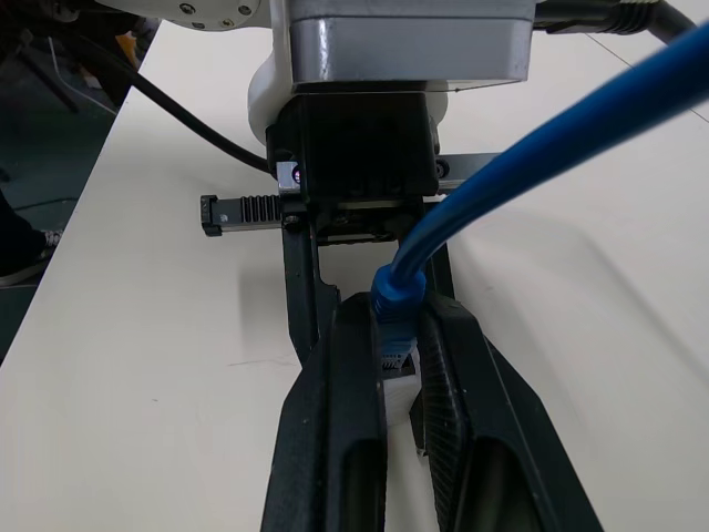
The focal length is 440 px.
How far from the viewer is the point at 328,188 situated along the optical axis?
112 mm

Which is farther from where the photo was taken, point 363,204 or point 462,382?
point 363,204

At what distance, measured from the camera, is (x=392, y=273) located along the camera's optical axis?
81mm

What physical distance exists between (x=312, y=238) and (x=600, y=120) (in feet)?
0.30

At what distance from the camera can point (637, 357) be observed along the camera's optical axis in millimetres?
181

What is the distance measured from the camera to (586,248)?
21.8 cm

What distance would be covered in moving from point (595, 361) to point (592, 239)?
0.07 meters

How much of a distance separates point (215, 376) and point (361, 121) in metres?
0.11

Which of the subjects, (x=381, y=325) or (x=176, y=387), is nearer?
(x=381, y=325)

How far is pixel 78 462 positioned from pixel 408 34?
0.549 feet

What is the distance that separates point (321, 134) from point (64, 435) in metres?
0.14

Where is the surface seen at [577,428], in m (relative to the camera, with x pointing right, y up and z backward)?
(0.086, -0.061, -0.161)

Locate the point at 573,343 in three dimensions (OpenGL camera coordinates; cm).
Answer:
(9.6, -3.3, -18.5)

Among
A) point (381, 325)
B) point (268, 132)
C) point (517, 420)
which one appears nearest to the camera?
point (517, 420)

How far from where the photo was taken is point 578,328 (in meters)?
0.19

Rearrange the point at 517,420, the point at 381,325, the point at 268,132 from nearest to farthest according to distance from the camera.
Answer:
the point at 517,420, the point at 381,325, the point at 268,132

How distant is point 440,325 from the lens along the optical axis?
0.249ft

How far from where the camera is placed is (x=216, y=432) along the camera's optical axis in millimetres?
156

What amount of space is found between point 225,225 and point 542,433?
109mm

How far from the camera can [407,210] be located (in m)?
0.13

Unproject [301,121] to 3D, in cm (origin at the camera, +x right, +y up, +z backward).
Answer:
(-1.2, 3.8, -11.3)

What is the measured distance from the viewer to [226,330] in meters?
0.18

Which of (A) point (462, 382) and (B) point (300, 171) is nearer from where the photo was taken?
(A) point (462, 382)
